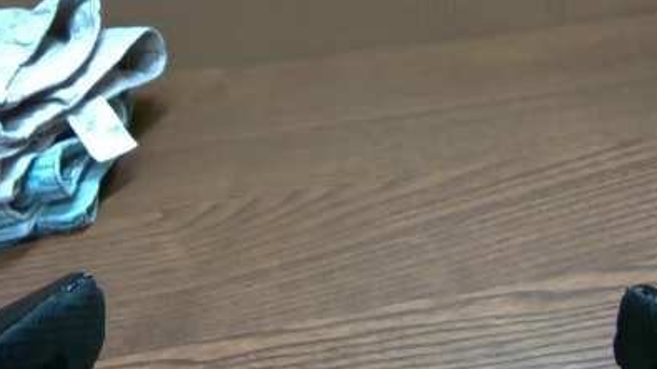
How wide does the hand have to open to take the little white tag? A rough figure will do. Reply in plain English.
The little white tag is roughly 3 cm across.
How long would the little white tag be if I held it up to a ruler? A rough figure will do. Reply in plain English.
The length of the little white tag is about 5 cm.
